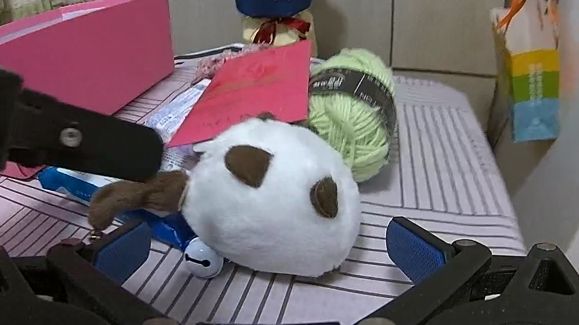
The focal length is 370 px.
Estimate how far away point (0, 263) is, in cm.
6.4
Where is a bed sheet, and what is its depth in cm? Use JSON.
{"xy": [440, 178], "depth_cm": 25.0}
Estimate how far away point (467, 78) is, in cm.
98.6
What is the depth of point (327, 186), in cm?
14.6
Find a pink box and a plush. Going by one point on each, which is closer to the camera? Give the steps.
Pink box: pixel (97, 54), depth ≈ 32.3 cm
Plush: pixel (270, 196), depth ≈ 14.6 cm
Compare the depths: 14.6 < 32.3
Answer: plush
